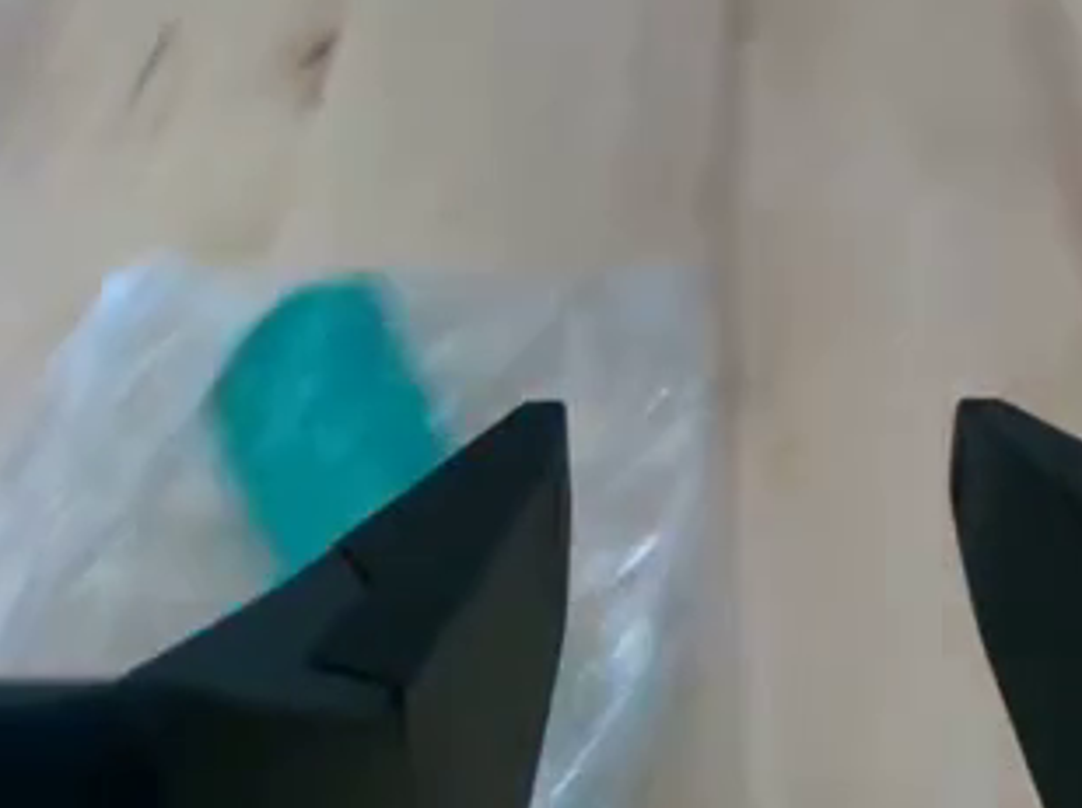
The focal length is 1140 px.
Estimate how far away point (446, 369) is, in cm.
28.8
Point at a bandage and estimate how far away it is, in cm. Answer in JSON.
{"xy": [320, 421], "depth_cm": 23.4}
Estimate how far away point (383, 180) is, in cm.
32.5
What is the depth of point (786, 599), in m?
0.253
